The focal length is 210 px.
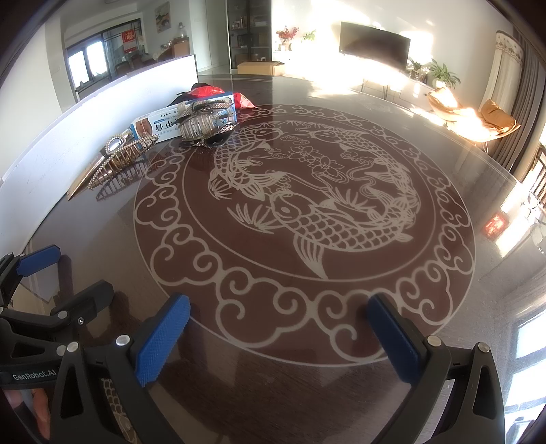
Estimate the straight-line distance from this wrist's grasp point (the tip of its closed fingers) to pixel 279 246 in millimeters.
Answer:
29

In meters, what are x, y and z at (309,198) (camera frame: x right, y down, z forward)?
(0.025, -0.028, 0.161)

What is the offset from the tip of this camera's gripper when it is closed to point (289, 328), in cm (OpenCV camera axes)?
(0.6, 1.4, -2.5)

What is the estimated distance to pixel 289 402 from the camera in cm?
8.0

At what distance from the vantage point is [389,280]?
0.120m

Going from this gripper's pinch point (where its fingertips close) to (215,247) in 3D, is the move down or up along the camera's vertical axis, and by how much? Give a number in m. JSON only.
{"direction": "up", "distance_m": 0.028}

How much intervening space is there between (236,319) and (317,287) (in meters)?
0.050

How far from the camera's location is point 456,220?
0.151 m

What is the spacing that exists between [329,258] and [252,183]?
0.089m

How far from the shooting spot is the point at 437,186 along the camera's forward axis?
7.03 inches

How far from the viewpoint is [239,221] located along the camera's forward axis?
0.148 m

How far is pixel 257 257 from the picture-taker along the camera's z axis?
0.130 meters

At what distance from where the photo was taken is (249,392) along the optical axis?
8.4 cm

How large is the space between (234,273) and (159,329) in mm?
59

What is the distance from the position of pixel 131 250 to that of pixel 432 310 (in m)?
0.220

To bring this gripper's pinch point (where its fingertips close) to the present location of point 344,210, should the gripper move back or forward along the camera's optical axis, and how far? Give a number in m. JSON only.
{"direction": "forward", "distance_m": 0.025}

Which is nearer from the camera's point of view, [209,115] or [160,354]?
[160,354]

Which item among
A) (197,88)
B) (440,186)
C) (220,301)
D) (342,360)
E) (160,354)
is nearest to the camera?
(160,354)

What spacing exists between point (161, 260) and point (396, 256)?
0.536 feet

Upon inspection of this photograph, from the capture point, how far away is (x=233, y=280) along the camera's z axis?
121 mm

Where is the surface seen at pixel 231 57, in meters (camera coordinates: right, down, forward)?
(-0.755, -2.908, 2.465)

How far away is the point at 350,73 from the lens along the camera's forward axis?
1899mm

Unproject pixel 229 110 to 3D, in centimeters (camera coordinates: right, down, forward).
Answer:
(-5.2, -13.5, 19.7)

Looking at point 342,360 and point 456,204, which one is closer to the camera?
point 342,360

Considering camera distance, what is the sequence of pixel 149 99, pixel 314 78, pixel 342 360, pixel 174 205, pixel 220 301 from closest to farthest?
pixel 342 360 < pixel 220 301 < pixel 174 205 < pixel 149 99 < pixel 314 78

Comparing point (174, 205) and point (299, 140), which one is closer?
point (174, 205)

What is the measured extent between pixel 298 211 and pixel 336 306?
73 mm
